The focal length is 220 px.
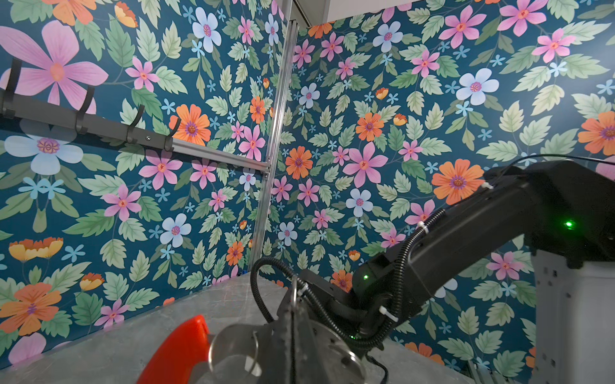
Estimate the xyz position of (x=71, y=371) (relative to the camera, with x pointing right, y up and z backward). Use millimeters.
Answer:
(-372, -277, -357)

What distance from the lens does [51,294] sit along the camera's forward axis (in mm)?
399

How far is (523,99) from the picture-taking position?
1.748ft

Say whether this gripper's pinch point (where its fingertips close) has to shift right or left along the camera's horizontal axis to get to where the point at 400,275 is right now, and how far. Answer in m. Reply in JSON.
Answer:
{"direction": "right", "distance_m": 0.121}

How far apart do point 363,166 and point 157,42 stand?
0.630 m

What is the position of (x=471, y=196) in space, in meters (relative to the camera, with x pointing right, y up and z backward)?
(0.228, -0.002, -0.276)

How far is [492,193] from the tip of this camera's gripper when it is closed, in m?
0.282

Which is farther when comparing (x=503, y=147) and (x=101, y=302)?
(x=503, y=147)

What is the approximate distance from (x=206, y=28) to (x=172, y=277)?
64.1 centimetres

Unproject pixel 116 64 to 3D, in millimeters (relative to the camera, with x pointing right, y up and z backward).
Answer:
(-355, 243, -427)

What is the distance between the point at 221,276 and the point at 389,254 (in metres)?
0.645

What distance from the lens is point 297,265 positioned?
2.703ft

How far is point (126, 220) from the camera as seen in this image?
489 millimetres

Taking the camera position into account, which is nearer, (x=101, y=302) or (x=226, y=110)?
(x=101, y=302)

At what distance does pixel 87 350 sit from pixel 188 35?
0.666m

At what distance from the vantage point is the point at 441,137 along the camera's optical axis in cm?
61.4

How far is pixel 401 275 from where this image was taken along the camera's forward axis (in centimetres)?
24.3

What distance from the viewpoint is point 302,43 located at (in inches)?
33.49

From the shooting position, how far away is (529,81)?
1.734 feet

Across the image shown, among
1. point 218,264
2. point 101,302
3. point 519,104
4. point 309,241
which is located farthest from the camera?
point 309,241

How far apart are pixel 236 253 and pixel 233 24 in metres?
0.701

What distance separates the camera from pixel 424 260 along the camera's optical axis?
0.246 m

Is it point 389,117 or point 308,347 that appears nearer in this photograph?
point 308,347

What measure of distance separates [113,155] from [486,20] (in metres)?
0.964

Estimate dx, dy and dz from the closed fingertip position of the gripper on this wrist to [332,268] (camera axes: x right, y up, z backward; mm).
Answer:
(131, -195, -665)

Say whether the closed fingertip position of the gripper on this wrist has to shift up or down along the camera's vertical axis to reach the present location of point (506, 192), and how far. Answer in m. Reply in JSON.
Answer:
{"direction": "up", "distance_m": 0.053}

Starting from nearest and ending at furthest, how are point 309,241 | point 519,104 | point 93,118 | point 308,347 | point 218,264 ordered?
point 308,347 → point 93,118 → point 519,104 → point 218,264 → point 309,241
